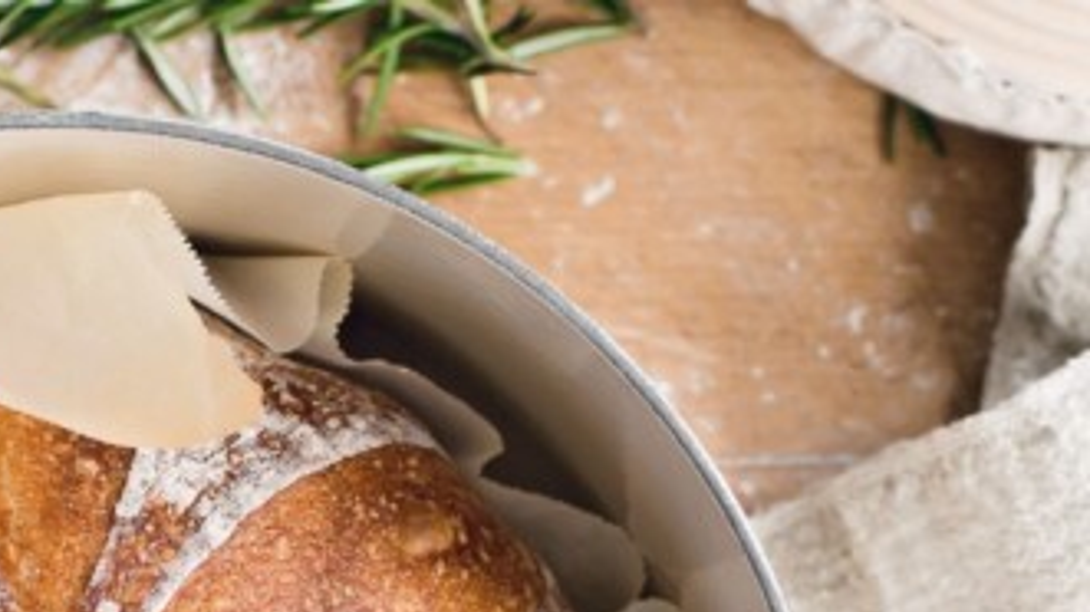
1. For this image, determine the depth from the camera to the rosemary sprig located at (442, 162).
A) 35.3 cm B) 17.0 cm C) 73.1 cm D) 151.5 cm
C
